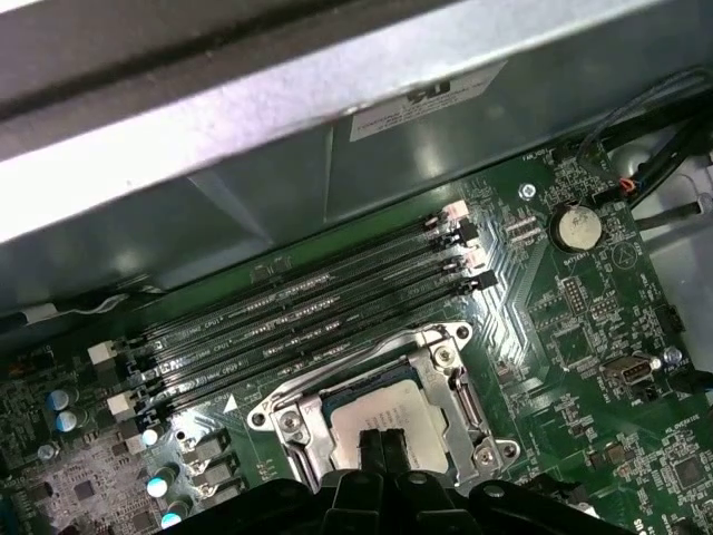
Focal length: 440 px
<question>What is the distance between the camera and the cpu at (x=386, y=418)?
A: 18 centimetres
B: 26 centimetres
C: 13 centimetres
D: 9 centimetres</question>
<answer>A</answer>
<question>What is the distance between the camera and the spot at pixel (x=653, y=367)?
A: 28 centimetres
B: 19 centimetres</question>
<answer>B</answer>
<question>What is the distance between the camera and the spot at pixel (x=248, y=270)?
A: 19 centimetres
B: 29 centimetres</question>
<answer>A</answer>
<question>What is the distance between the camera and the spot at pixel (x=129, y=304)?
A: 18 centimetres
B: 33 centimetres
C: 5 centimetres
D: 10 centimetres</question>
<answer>A</answer>
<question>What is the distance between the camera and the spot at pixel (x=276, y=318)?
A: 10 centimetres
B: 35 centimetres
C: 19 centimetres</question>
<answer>C</answer>
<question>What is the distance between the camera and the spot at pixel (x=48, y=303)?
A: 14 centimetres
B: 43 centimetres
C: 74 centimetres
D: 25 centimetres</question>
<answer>A</answer>
